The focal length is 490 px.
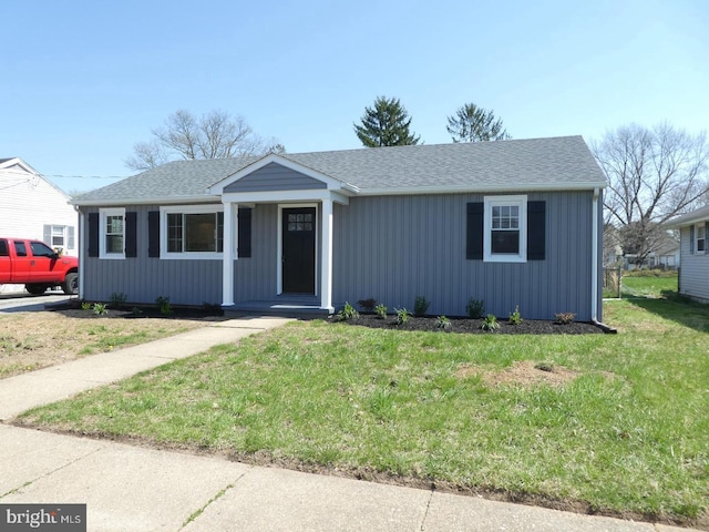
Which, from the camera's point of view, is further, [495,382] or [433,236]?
[433,236]

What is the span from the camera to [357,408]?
14.2ft

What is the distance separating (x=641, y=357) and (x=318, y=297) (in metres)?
6.93

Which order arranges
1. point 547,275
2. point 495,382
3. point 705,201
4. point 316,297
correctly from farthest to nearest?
point 705,201
point 316,297
point 547,275
point 495,382

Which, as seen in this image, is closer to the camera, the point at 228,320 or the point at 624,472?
the point at 624,472

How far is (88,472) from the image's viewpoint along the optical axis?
321cm

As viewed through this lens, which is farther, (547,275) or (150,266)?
(150,266)

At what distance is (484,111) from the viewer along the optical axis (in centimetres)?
4197

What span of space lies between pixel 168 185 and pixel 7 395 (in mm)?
8876

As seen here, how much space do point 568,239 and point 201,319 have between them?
7739mm

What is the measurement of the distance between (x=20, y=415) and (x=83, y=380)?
3.73 feet

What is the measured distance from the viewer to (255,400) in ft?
15.0

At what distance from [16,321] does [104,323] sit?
1.91 metres

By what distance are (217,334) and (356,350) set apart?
2.94 m

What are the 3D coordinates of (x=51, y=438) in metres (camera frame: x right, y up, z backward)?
(-2.37, -1.35, -3.81)

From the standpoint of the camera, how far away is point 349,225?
36.1 ft

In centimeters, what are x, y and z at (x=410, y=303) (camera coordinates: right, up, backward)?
(121, -81, -1059)

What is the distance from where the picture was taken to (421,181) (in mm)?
10531

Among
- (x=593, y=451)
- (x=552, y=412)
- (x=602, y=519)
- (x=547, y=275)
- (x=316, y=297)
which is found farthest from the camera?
(x=316, y=297)

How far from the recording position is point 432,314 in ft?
34.1

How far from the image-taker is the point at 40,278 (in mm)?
15727

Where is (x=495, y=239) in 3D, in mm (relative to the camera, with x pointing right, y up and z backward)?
(2924, 539, -10102)

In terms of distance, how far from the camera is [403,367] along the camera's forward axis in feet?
18.9
